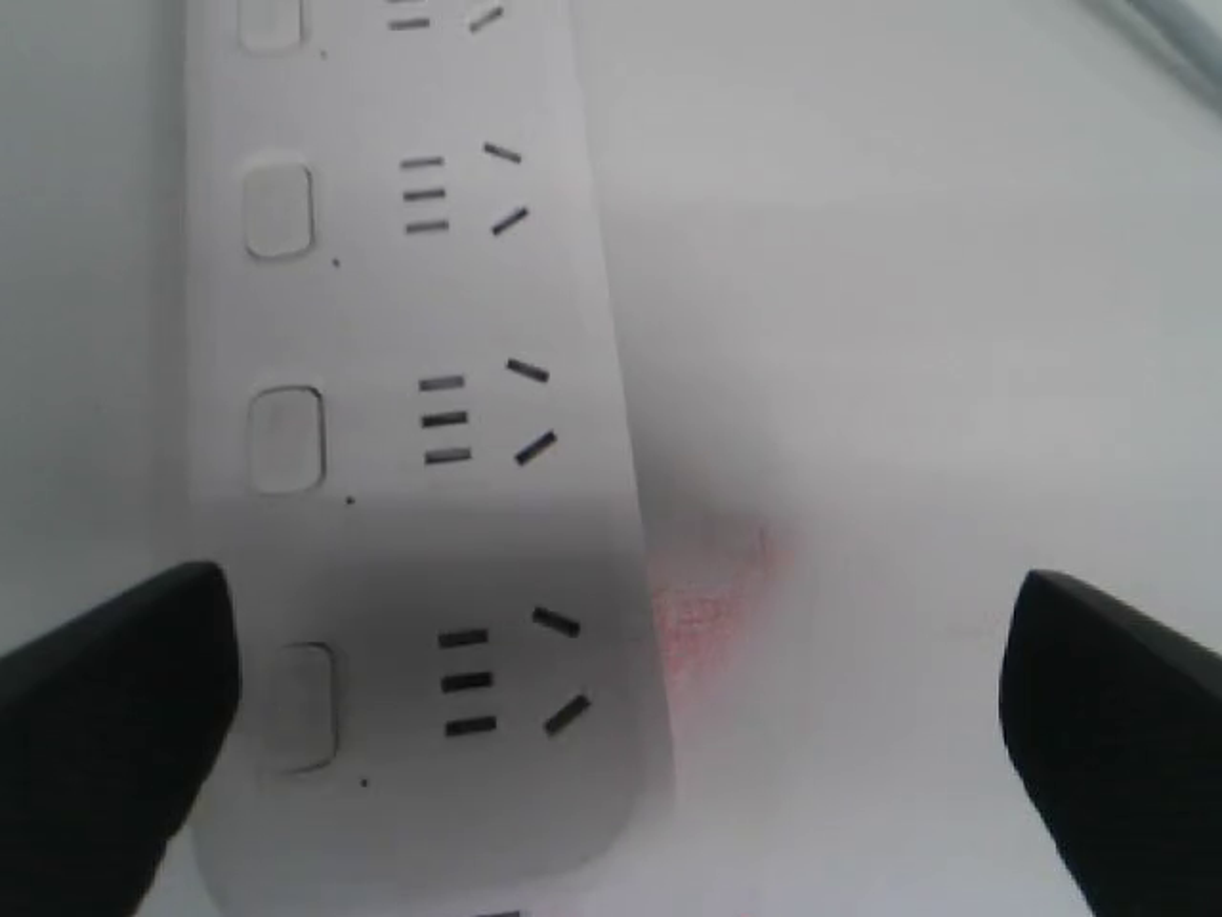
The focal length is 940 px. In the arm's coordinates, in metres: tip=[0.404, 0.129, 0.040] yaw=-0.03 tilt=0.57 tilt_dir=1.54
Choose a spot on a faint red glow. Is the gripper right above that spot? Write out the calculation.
Faint red glow: pixel (707, 602)
Spot straight below the gripper: (615, 675)
Error right in the picture ≈ 0.019 m
Error up in the picture ≈ 0.013 m
Picture right, in the arm's axes = (cos(yaw), sin(yaw)) = (cos(-0.03), sin(-0.03)) = (1.000, -0.030)
Picture up, in the arm's axes = (-sin(yaw), cos(yaw)) = (0.030, 1.000)
Move = error right × picture right + error up × picture up = 0.019 × (1.000, -0.030) + 0.013 × (0.030, 1.000) = (0.019, 0.012) m
Target = tip + move = (0.404, 0.129) + (0.019, 0.012) = (0.423, 0.141) m
Length of the move = √(0.019² + 0.012²) = 0.022 m
Lined up (within 0.02 m)? 0.022 ≥ 0.02, so no
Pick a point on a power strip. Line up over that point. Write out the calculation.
Power strip: pixel (499, 575)
Spot straight below the gripper: (615, 675)
Error right in the picture ≈ -0.018 m
Error up in the picture ≈ 0.015 m
Picture right, in the arm's axes = (cos(yaw), sin(yaw)) = (cos(-0.03), sin(-0.03)) = (1.000, -0.030)
Picture up, in the arm's axes = (-sin(yaw), cos(yaw)) = (0.030, 1.000)
Move = error right × picture right + error up × picture up = -0.018 × (1.000, -0.030) + 0.015 × (0.030, 1.000) = (-0.018, 0.016) m
Target = tip + move = (0.404, 0.129) + (-0.018, 0.016) = (0.386, 0.145) m
Length of the move = √((-0.018)² + 0.016²) = 0.024 m
Lined up already (within 0.02 m)? 0.024 ≥ 0.02, so no
